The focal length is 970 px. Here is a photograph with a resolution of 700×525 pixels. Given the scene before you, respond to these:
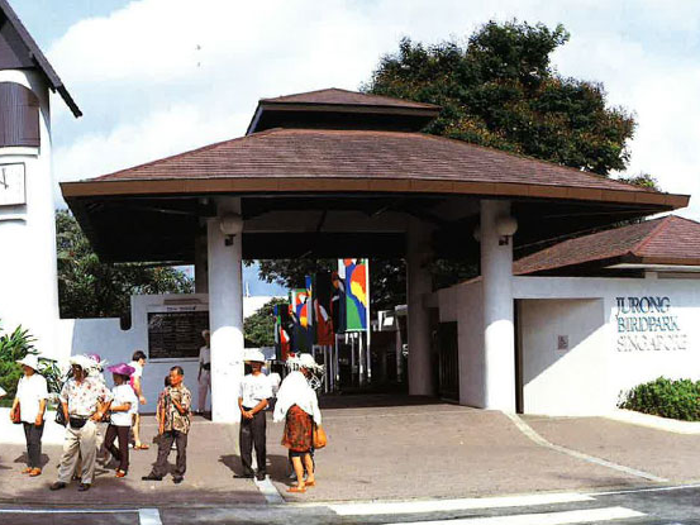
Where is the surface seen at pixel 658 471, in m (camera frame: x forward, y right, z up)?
(13.35, 4.30, -2.91)

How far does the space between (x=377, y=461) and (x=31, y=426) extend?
4958 mm

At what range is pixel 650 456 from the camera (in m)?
14.6

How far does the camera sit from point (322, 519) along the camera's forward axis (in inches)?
409

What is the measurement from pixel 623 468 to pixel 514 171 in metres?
7.35

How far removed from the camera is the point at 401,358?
114ft

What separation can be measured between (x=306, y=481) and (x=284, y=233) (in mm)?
13505

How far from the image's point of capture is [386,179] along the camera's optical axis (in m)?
17.1

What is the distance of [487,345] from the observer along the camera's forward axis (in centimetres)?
1901

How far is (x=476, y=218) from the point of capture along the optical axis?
20949 mm

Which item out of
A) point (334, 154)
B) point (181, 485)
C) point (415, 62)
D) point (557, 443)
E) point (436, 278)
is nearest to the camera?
point (181, 485)

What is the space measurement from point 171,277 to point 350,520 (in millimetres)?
36457

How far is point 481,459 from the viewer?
1448 cm

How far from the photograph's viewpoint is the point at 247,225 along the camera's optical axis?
932 inches

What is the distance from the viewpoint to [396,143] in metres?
21.2

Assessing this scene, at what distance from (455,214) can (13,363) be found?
10.1 meters

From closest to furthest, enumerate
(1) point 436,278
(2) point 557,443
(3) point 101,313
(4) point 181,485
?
1. (4) point 181,485
2. (2) point 557,443
3. (1) point 436,278
4. (3) point 101,313

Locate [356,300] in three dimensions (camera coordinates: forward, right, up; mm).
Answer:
(28333, 187, -1113)

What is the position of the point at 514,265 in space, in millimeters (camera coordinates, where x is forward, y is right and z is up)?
(26435, 4521, -69)

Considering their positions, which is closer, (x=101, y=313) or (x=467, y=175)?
(x=467, y=175)

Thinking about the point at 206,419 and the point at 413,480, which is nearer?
the point at 413,480

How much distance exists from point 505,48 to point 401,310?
1274 centimetres
